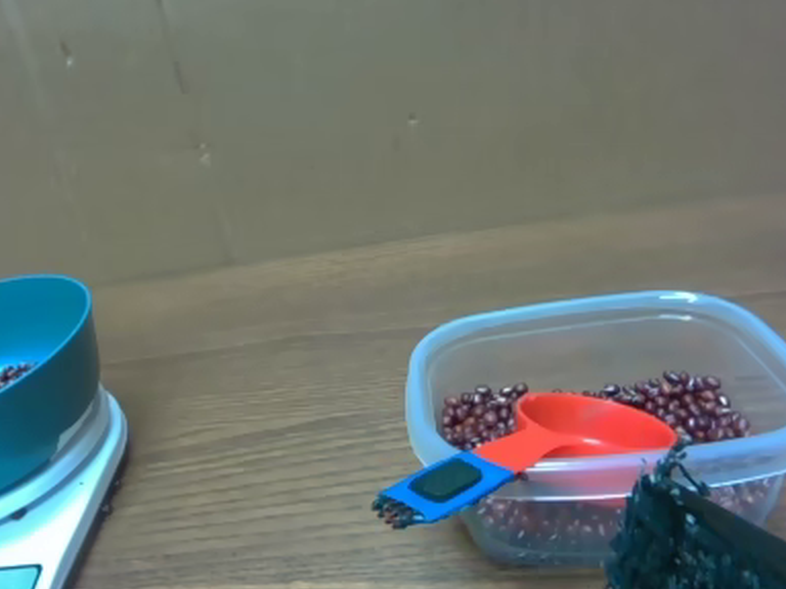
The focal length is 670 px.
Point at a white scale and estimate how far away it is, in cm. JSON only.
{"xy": [37, 520], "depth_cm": 34.7}
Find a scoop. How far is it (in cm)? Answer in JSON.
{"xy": [576, 426], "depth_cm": 28.2}
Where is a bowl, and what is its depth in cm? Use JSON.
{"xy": [15, 320], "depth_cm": 44.5}
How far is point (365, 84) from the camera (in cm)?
57.2
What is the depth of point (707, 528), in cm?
7.6
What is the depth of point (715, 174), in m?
0.57
